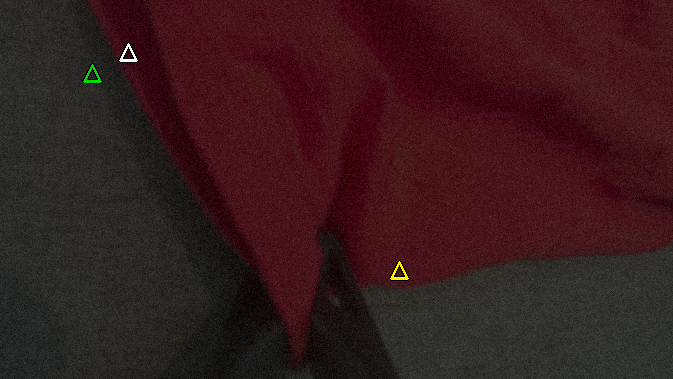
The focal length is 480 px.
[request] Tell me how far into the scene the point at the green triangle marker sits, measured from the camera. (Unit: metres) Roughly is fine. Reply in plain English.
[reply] Roughly 0.08 metres from the viewpoint.
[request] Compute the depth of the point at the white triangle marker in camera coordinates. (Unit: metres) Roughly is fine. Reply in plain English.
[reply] That's 0.08 metres.
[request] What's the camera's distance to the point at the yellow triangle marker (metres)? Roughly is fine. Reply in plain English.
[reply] Depth: 0.11 metres.
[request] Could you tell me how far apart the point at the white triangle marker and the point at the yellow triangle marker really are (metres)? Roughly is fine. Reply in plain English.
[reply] It comes to 0.07 metres.
